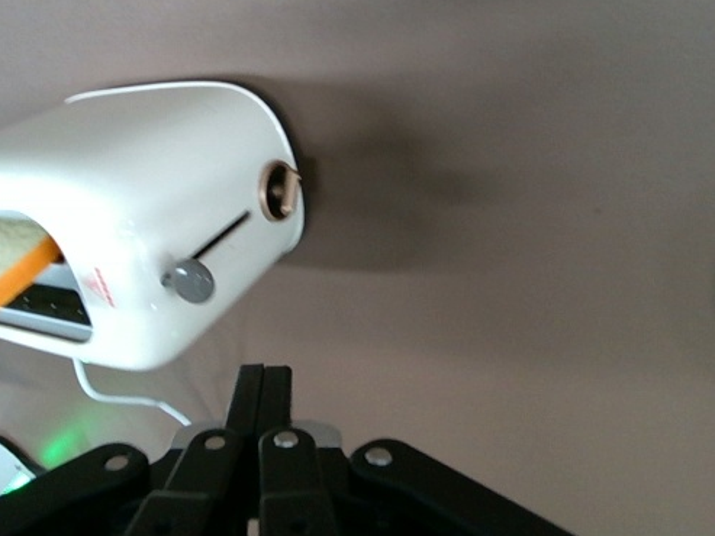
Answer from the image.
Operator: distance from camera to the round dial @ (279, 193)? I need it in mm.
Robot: roughly 353 mm
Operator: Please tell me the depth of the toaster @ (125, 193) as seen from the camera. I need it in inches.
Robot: roughly 10.7 in
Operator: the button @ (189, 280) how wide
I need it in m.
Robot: roughly 0.022 m
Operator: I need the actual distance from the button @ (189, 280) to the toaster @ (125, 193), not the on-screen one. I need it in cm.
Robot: roughly 5.3 cm
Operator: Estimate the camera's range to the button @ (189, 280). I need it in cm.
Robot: roughly 27.1 cm
